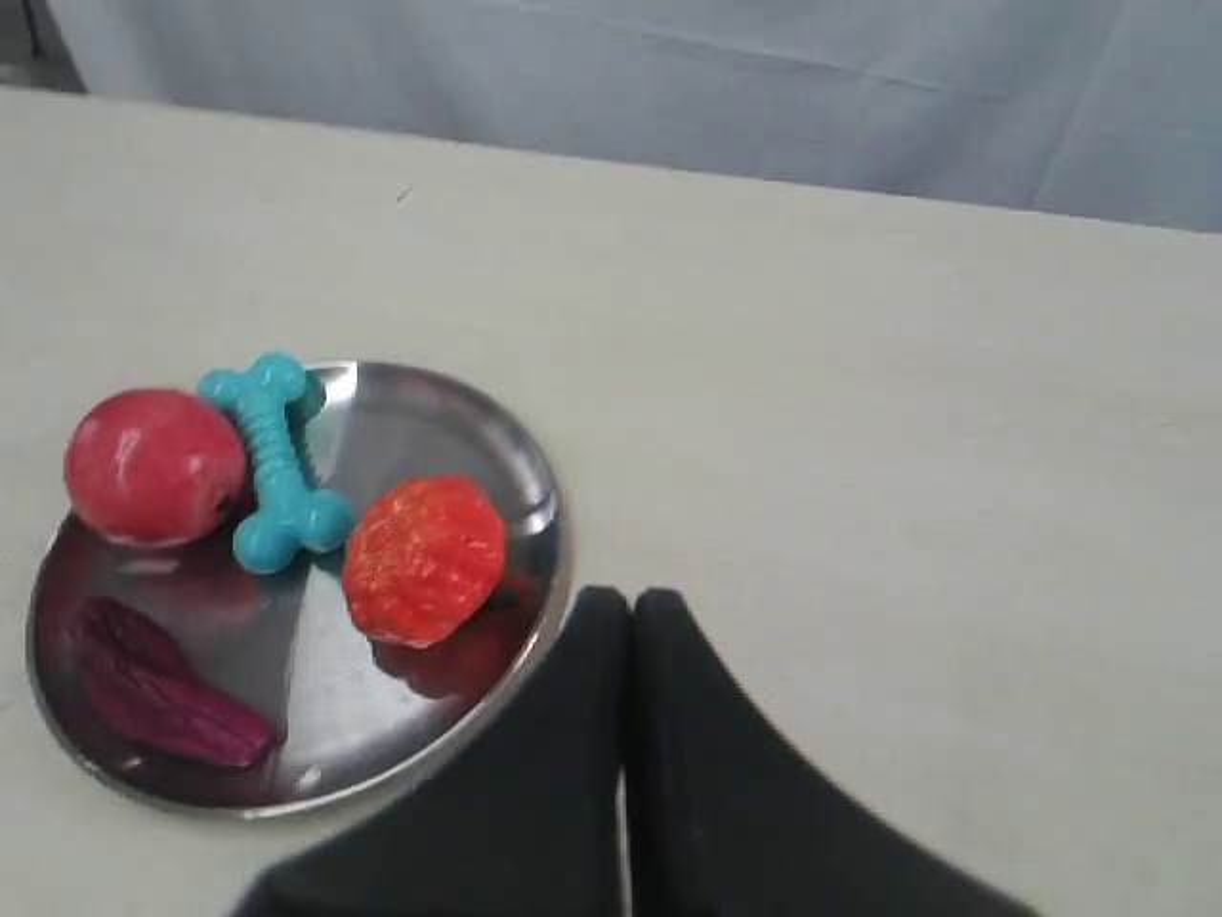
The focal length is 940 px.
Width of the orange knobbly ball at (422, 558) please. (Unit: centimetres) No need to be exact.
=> The physical width of the orange knobbly ball at (422, 558) comes out to 8 cm.
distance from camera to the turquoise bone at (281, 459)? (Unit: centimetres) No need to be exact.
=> In camera coordinates, the turquoise bone at (281, 459) has a depth of 50 cm.
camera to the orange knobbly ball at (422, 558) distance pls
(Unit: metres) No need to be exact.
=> From the viewpoint of this photo, the orange knobbly ball at (422, 558) is 0.41 m away.
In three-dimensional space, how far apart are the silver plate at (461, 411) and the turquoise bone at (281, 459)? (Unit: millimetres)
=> The Euclidean distance from the silver plate at (461, 411) to the turquoise bone at (281, 459) measures 98 mm.
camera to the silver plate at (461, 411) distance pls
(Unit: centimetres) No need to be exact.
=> The camera sees the silver plate at (461, 411) at a depth of 53 cm.
